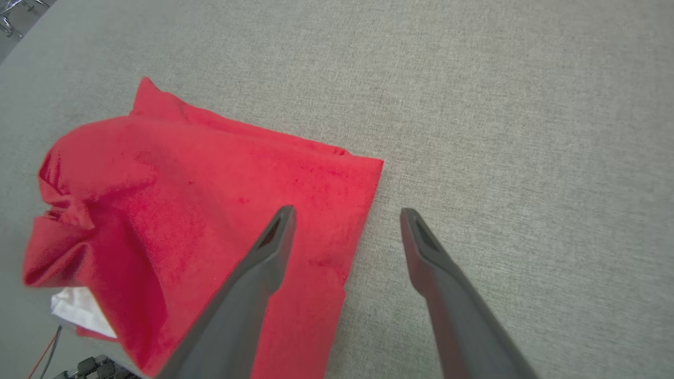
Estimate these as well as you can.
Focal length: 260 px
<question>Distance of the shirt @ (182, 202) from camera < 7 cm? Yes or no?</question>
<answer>No.</answer>
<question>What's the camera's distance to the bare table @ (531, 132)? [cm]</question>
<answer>About 15.9 cm.</answer>
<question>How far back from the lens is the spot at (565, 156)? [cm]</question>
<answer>About 15.1 cm.</answer>
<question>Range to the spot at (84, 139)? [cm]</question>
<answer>About 17.0 cm.</answer>
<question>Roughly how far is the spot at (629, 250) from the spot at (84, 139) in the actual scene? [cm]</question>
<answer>About 33.5 cm.</answer>
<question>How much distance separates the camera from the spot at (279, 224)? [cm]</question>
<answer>About 9.3 cm.</answer>
